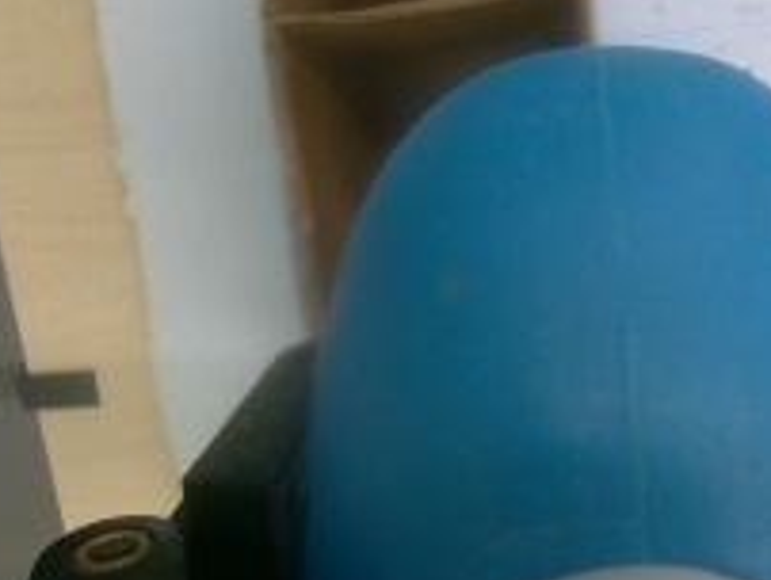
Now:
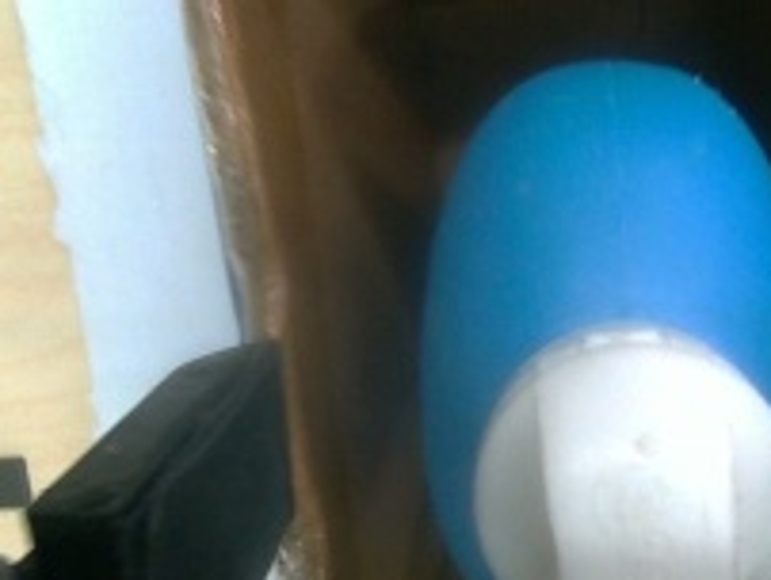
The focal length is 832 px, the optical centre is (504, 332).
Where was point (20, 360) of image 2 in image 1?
[95, 301]
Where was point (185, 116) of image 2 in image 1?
[215, 134]
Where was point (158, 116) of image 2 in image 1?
[197, 134]
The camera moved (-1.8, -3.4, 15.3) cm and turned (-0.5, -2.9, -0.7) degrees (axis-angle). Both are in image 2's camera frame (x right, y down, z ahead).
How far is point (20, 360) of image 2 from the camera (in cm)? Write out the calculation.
Match in image 1: (95, 301)
Lens distortion: small
With the camera's turn undone = (95, 301) rotated by (0.5, 2.9, 0.7) degrees = (146, 290)
Disparity in x = 146 - 20 = 126 px
Pixels from centre = 146 - 504 = -358 px
Depth = (focal length * move right - pixels from centre * move ahead) / disparity = (832 * (-1.8) - (-358) * 15.3) / 126 = (-1497.6 - (-5477.4)) / 126 = 3979.8 / 126 = 31.6 cm
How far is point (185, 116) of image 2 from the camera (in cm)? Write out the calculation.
Match in image 1: (215, 134)
Lens distortion: small
With the camera's turn undone = (215, 134) rotated by (0.5, 2.9, 0.7) degrees = (263, 126)
Disparity in x = 263 - 185 = 78 px
Pixels from centre = 263 - 504 = -241 px
Depth = (focal length * move right - pixels from centre * move ahead) / disparity = (832 * (-1.8) - (-241) * 15.3) / 78 = (-1497.6 - (-3687.3)) / 78 = 2189.7 / 78 = 28.1 cm
